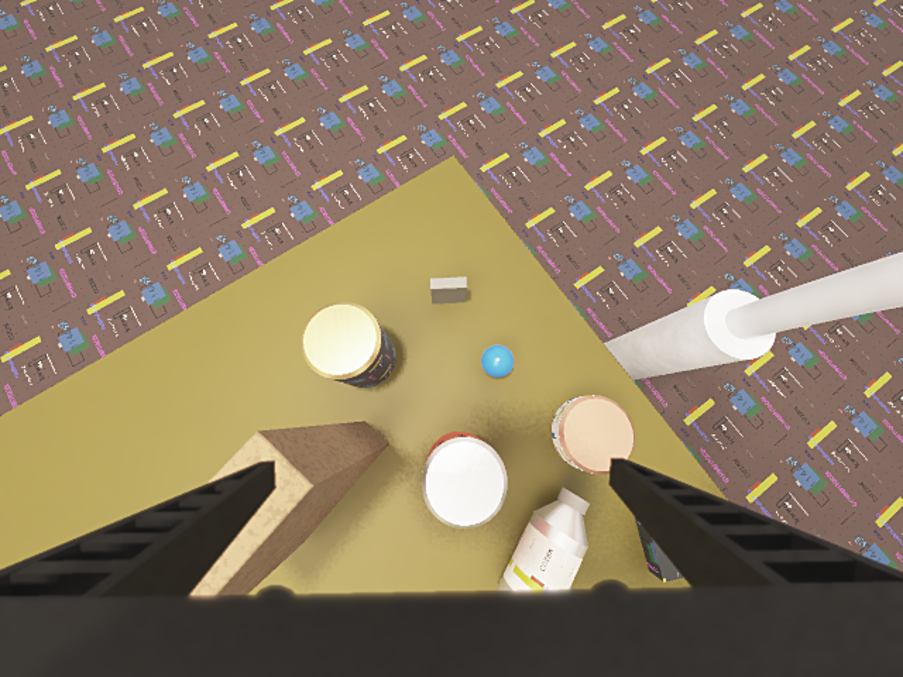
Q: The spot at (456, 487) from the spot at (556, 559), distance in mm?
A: 133
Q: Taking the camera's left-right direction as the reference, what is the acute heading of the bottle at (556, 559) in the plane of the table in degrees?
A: 59
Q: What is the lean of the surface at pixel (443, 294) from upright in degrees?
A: 2
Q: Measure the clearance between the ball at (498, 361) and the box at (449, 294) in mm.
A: 69
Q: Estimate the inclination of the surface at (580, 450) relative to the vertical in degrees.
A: 89
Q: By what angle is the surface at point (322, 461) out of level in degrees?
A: 90
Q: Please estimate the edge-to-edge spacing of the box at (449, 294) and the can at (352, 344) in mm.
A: 70
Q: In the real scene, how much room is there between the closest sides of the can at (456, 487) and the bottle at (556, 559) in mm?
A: 54
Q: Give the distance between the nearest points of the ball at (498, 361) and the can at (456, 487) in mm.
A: 70
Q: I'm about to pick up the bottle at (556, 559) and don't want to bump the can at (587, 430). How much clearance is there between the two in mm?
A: 26
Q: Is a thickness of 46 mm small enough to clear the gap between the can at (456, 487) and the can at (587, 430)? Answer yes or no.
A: Yes.
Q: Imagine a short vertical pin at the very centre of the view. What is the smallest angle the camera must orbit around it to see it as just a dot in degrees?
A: 13
